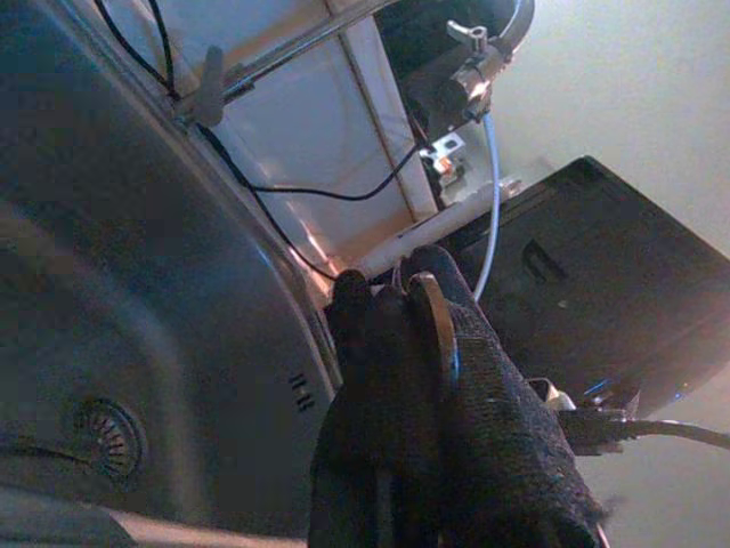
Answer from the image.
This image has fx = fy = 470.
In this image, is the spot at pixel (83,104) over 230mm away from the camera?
Yes
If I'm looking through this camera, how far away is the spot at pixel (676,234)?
53cm
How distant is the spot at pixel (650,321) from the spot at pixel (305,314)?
40cm
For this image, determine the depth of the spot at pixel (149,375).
53cm
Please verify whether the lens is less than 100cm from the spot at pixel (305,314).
Yes
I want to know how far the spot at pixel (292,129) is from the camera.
59cm
